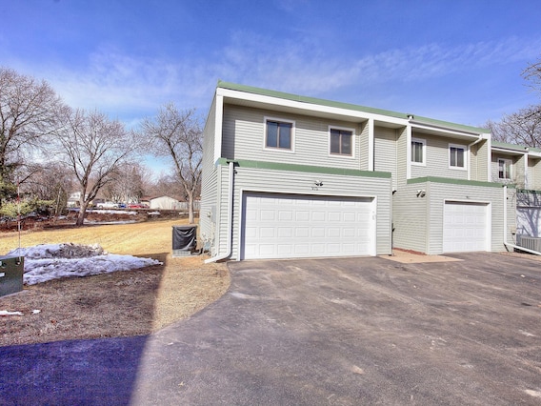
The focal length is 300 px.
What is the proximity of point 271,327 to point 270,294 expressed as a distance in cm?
173

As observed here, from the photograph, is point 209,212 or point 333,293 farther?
point 209,212

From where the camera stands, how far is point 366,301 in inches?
235

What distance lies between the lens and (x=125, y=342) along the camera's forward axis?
3805 millimetres

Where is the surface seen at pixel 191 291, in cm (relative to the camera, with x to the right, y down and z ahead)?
(-170, 190, 637)

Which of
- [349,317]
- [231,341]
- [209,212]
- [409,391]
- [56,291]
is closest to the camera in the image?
[409,391]

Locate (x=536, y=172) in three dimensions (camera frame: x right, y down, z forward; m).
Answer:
(17.36, -2.02, 19.25)

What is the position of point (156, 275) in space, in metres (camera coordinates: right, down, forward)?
(-2.98, 1.91, 7.74)

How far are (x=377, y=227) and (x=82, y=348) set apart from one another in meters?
10.0

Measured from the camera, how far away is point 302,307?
5.53 metres

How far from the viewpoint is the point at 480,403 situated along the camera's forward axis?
277cm

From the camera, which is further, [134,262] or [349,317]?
[134,262]

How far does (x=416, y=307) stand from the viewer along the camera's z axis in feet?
18.7

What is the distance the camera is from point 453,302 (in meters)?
6.06

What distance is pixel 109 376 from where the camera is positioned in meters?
3.00

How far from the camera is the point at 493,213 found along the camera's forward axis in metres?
13.4

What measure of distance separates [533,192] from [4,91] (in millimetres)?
34111

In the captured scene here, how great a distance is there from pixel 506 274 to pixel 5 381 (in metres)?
11.4

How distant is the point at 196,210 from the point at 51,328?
48.5 meters

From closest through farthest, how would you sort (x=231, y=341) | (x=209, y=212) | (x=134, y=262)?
(x=231, y=341) < (x=134, y=262) < (x=209, y=212)

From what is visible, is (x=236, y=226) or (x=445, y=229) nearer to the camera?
(x=236, y=226)

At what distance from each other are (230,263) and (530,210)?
17464mm

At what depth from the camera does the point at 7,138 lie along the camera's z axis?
68.1 feet
